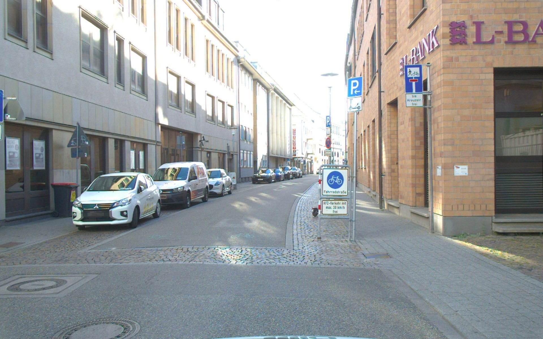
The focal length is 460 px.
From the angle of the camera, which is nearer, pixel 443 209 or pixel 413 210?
pixel 443 209

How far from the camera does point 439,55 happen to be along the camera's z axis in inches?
411

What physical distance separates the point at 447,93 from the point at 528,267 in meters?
4.39

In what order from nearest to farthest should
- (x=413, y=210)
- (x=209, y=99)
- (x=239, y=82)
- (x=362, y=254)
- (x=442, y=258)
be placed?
(x=442, y=258) < (x=362, y=254) < (x=413, y=210) < (x=209, y=99) < (x=239, y=82)

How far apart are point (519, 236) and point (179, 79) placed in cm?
2344

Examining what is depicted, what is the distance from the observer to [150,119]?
24.1 m

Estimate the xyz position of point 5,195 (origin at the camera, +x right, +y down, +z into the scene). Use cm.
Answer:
(-733, 74, 1237)

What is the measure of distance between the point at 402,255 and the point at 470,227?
264 cm

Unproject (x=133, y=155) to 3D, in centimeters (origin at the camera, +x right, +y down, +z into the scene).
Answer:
(-688, -51, 2197)

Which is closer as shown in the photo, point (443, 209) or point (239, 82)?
point (443, 209)

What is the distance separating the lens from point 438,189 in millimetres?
10695

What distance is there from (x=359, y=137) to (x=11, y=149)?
24.9m

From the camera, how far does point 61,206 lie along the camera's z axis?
47.9ft

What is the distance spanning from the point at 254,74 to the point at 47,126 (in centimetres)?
3903

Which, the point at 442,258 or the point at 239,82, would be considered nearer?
the point at 442,258

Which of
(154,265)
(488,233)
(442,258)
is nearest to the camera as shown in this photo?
(154,265)

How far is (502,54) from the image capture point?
1010 cm

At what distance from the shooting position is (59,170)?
15.1 m

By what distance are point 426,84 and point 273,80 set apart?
192 ft

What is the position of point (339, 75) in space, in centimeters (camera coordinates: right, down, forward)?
(238, -324, 1700)

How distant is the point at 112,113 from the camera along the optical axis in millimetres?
19383

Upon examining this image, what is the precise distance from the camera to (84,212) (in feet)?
39.1

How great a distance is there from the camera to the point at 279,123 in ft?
226
